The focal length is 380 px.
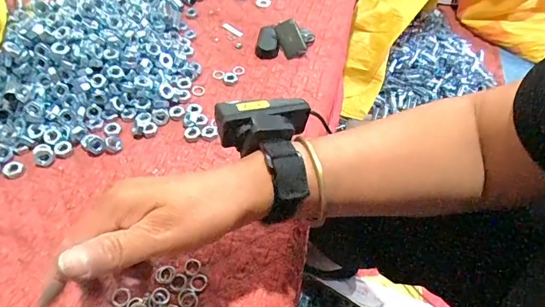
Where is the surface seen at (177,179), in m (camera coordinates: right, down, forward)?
(-0.063, 0.017, 0.253)

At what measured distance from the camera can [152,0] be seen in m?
0.538

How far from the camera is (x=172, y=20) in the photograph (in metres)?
0.508

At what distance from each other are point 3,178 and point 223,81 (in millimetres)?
247

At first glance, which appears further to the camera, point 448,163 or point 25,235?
point 25,235

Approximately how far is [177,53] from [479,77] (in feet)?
3.185

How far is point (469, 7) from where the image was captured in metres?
1.303

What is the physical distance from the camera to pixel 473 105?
0.987 ft

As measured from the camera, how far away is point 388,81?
1.060 metres

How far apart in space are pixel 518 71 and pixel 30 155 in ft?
4.240

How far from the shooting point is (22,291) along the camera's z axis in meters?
0.304

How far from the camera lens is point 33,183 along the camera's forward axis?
36.5 centimetres

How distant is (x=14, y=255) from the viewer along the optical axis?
32.3cm

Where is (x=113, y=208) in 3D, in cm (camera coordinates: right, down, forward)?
(-9.7, 3.4, 23.5)

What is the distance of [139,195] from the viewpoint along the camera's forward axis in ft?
0.769

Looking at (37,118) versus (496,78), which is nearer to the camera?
(37,118)

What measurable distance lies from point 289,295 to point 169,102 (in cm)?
24.5

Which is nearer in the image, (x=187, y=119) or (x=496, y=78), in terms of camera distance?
(x=187, y=119)

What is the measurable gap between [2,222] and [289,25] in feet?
1.255

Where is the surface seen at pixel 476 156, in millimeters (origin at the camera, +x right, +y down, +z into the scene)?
(154, 2, 288)

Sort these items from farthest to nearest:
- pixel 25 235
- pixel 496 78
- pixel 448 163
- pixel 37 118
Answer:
pixel 496 78 > pixel 37 118 > pixel 25 235 > pixel 448 163

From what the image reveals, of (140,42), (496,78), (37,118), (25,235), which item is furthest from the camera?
(496,78)

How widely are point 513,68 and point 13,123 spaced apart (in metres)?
1.291
